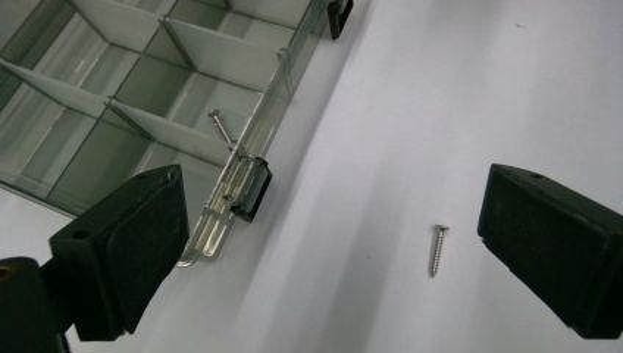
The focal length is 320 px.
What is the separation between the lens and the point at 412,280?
148mm

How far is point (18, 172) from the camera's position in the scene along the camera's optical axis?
0.175m

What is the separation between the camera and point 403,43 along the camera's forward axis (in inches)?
7.48

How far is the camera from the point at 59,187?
0.129 m

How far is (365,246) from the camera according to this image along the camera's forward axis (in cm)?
15.4

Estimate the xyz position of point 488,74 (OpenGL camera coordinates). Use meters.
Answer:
(0.102, 0.058, -0.181)

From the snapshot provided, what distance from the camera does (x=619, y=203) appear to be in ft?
0.506

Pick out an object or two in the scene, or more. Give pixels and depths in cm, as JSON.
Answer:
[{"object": "loose screw", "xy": [438, 249], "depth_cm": 15.1}]

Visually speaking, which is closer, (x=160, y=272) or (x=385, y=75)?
(x=160, y=272)

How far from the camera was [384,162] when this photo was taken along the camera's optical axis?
0.167 meters

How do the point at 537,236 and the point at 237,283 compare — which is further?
the point at 237,283

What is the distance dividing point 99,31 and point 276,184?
0.470 ft

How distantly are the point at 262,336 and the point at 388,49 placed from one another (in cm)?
16.9

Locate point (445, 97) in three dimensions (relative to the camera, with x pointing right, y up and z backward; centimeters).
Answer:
(7.6, 4.4, -17.7)

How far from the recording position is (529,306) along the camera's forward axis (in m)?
0.142

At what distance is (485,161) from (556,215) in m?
0.106

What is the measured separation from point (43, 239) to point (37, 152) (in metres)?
0.051

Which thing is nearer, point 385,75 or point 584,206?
point 584,206
